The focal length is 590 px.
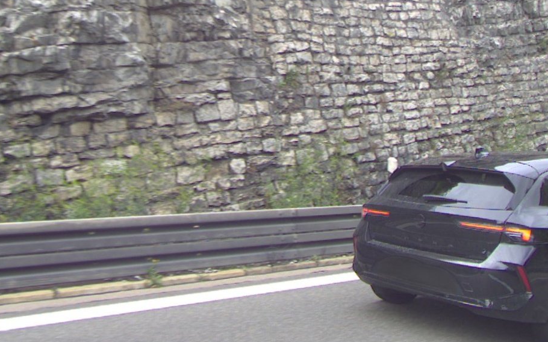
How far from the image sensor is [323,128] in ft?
32.8

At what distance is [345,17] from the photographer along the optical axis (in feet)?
36.0

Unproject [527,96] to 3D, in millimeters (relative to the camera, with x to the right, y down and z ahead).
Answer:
(5639, -1644, 14521)

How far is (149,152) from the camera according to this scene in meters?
7.74

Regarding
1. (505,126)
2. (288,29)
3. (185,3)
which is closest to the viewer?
(185,3)

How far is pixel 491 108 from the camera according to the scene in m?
13.4

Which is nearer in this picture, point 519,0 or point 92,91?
point 92,91

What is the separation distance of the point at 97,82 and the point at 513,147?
26.6 ft

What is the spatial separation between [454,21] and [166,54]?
7.53 m

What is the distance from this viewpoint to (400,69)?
11772mm

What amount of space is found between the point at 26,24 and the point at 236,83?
11.0ft

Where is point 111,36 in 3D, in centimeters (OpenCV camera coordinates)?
(-210, -167, 738)

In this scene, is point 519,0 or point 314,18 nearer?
point 314,18

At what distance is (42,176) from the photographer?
20.9ft

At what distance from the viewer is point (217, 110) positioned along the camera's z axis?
339 inches

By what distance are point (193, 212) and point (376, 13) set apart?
254 inches

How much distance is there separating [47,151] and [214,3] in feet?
11.4

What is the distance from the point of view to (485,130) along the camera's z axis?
13.0 meters

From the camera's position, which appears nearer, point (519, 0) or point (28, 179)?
point (28, 179)

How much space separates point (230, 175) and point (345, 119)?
2709 mm

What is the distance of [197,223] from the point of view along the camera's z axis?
6.97 meters

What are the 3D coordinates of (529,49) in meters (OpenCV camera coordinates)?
(6.04, -2.83, 15.39)

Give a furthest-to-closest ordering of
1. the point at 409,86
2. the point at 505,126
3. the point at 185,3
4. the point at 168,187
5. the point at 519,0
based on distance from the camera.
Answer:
1. the point at 519,0
2. the point at 505,126
3. the point at 409,86
4. the point at 185,3
5. the point at 168,187
